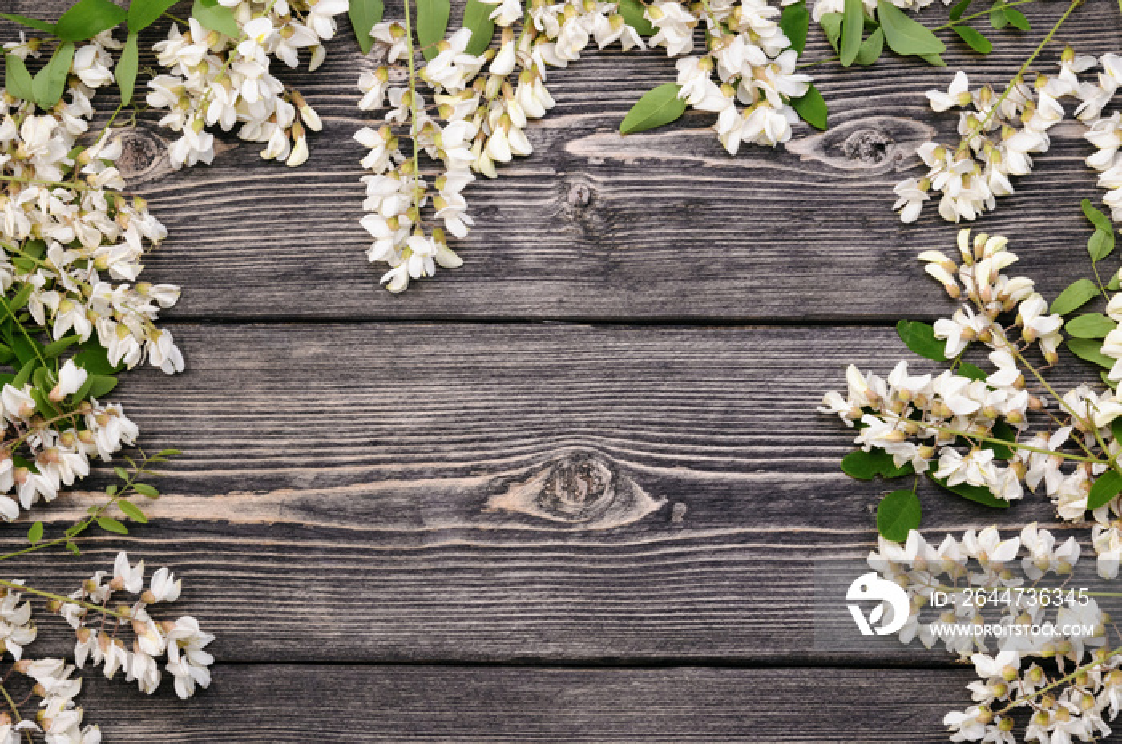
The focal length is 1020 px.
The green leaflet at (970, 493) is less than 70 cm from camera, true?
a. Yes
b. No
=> a
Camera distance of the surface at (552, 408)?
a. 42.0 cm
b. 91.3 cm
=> a
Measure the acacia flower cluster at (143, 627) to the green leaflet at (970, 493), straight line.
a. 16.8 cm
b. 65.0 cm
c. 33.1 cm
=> c
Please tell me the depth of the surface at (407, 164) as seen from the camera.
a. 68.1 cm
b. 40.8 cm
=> b
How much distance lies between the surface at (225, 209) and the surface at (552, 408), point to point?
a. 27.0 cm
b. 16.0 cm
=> b
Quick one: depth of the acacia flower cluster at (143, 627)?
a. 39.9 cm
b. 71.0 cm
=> a
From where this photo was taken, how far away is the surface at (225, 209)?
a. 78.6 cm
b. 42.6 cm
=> b
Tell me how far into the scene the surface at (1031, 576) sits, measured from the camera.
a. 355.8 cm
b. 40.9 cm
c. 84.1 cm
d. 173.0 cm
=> b
